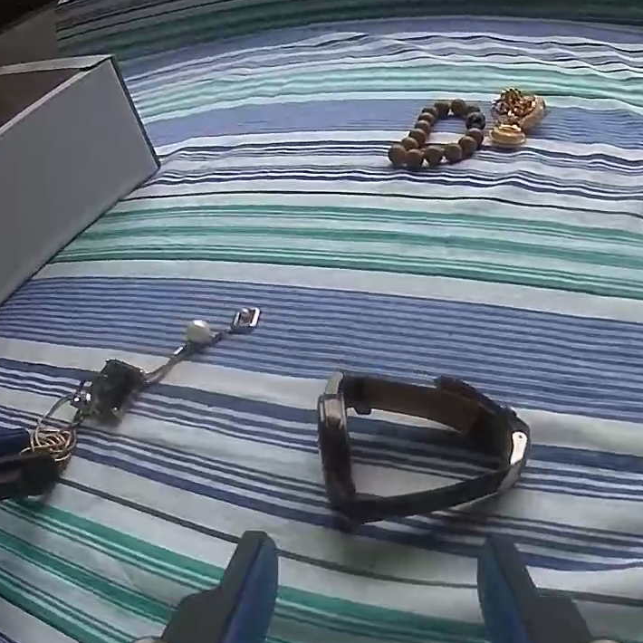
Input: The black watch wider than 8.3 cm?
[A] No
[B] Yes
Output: [A]
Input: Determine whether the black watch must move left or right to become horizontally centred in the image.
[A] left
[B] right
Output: [A]
